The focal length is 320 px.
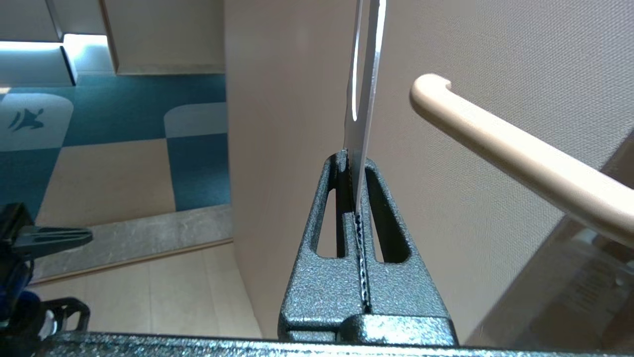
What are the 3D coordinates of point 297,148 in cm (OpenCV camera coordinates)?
(-3.4, -4.9, 52.8)

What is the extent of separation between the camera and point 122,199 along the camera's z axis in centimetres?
146.1

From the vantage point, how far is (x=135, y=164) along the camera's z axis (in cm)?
167.4

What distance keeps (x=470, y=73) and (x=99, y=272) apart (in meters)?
1.37

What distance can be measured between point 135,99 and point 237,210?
168.7 centimetres

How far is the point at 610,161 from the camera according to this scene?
0.531 feet

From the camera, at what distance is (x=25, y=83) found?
2156 millimetres

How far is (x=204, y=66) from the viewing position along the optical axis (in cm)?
284.5

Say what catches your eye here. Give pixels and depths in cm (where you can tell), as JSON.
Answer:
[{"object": "door handle", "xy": [519, 158], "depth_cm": 12.3}, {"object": "sign", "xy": [365, 75]}]

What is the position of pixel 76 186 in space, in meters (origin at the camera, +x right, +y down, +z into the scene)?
(-1.133, 0.039, 1.489)

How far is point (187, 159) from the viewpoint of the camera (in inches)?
69.75

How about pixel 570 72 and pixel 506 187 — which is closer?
pixel 570 72

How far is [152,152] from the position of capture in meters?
1.77

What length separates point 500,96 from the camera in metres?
0.21

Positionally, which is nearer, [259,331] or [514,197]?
[514,197]

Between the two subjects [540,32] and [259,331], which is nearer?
[540,32]

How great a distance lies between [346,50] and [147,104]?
2.25m

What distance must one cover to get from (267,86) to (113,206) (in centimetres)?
118.7
